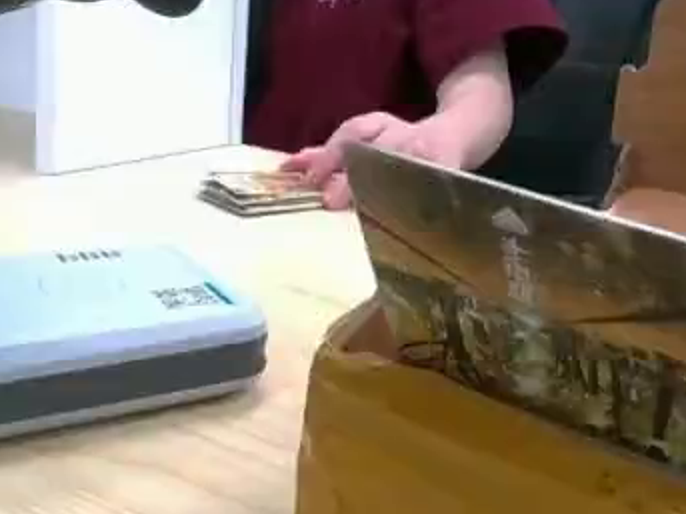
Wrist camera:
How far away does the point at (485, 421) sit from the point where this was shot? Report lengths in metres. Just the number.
0.135
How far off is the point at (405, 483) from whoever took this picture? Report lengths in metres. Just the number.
0.143
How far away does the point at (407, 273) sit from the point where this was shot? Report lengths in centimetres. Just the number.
13.2
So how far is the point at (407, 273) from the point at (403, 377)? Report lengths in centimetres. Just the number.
2.1
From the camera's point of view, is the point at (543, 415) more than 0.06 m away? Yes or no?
Yes
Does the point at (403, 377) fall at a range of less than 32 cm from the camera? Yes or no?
Yes
